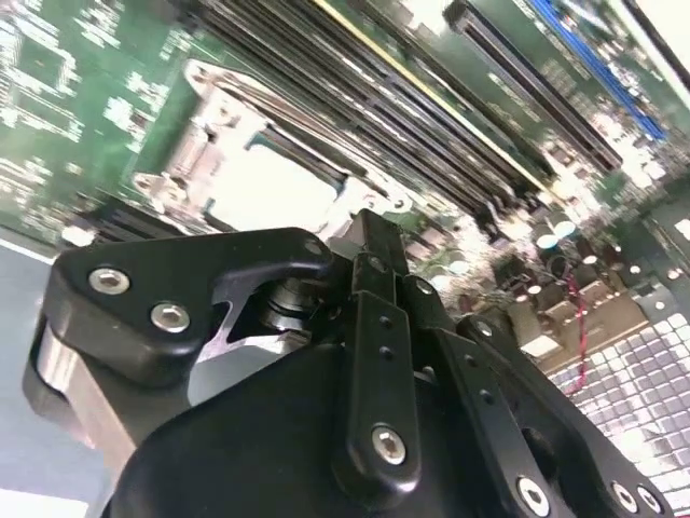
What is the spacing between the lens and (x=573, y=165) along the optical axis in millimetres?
175

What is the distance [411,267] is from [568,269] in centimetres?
7.4

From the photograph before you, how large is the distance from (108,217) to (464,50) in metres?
0.159

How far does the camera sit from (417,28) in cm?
14.1

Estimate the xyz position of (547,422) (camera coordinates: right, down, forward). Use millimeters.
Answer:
(46, 38, 96)

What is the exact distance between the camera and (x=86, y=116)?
0.527ft

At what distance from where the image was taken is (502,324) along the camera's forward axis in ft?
0.761

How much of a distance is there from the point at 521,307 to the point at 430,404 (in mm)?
165

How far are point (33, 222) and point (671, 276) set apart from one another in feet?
0.963

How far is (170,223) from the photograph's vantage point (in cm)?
19.5

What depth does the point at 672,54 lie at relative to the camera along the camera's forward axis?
7.9cm

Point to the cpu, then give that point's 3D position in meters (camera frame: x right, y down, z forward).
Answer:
(268,186), at (-0.030, -0.028, 0.174)

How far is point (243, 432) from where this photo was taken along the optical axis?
0.064 m

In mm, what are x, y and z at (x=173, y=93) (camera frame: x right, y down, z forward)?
(-62, -59, 155)

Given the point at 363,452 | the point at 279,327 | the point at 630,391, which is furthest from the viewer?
the point at 630,391

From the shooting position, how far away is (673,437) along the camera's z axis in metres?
0.168

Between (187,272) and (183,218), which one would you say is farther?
(183,218)

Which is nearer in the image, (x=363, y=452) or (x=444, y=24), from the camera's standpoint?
(x=363, y=452)
